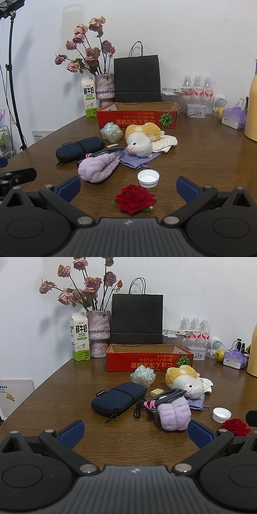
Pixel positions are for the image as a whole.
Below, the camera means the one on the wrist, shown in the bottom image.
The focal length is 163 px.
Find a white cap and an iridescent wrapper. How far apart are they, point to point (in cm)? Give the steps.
White cap: pixel (222, 415), depth ≈ 29.2 cm
Iridescent wrapper: pixel (143, 376), depth ≈ 42.8 cm
Gap in the image plane ≈ 17.7 cm
Depth gap = 42.8 - 29.2 = 13.6 cm
Distance = √(gap in the image plane² + depth gap²) = √(17.7² + 13.6²) = 22.3 cm
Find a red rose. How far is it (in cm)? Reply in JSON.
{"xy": [235, 427], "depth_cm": 22.4}
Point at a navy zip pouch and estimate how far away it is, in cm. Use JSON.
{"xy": [118, 398], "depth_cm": 33.6}
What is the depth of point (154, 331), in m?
0.769
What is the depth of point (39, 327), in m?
0.818
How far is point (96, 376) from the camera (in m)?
0.537
